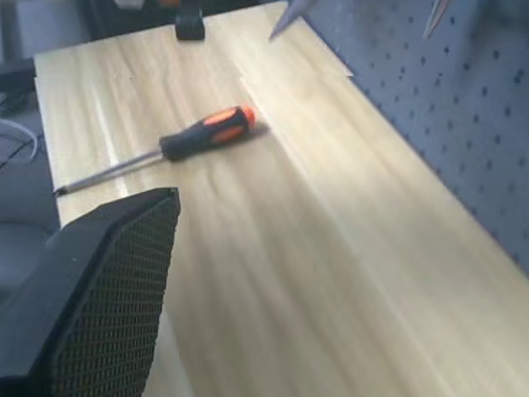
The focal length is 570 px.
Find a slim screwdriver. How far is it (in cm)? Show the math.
Location: (225, 126)
Endpoints: (55, 195), (254, 115)
Size in pixels = sqrt((254 - 55)^2 + (195 - 115)^2) = 214 px
Actual size ≈ 17.5 cm
Distance from the camera = focal length * actual size / size in pixels = 570 * 17.5 / 214 = 46.6 cm
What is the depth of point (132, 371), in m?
0.08
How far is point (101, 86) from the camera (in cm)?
54.6
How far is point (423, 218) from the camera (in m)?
0.42
